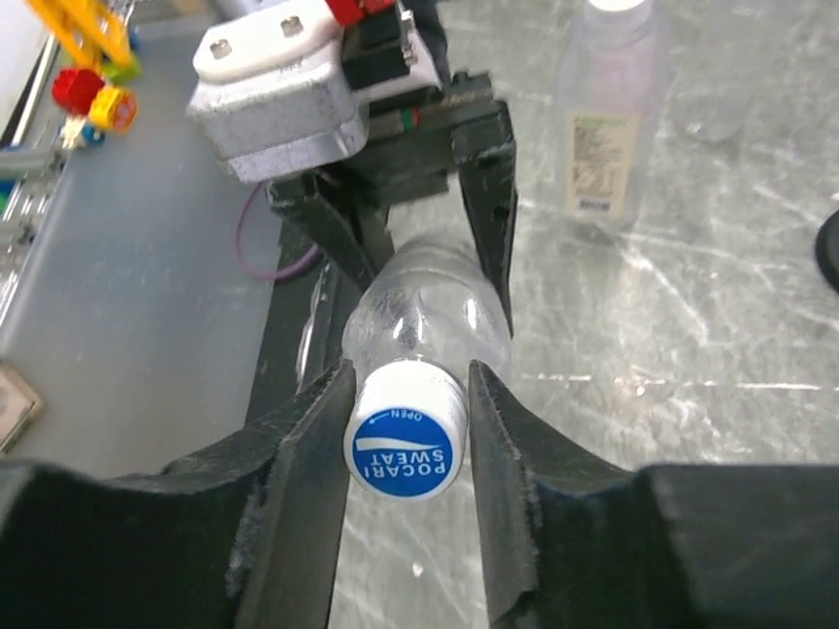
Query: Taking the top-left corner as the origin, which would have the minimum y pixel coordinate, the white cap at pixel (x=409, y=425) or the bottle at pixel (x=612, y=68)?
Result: The bottle
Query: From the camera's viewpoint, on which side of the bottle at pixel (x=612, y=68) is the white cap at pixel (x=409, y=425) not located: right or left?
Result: Right
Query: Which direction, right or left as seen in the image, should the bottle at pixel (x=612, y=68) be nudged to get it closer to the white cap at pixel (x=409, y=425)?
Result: Left
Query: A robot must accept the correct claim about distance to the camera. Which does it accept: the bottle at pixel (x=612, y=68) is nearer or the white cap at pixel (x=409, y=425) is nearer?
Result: The white cap is nearer
